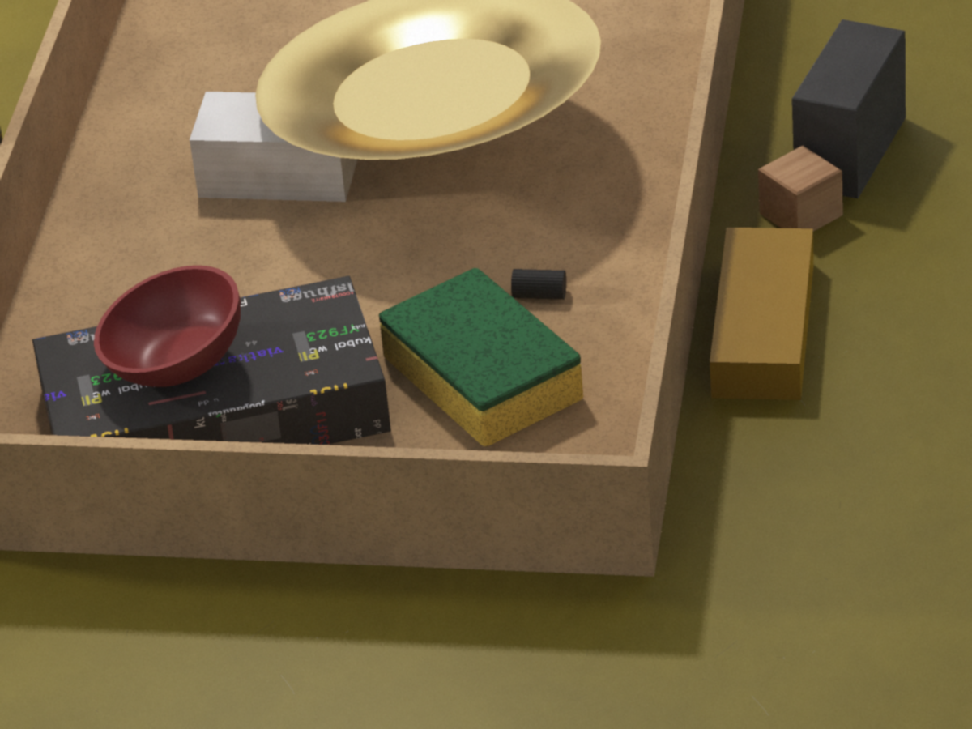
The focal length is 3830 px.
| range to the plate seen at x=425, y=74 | 2.25 meters. |
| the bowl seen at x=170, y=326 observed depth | 2.09 meters. |
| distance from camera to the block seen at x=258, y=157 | 2.24 meters. |
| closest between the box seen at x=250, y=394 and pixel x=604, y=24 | The box seen at x=250, y=394. |
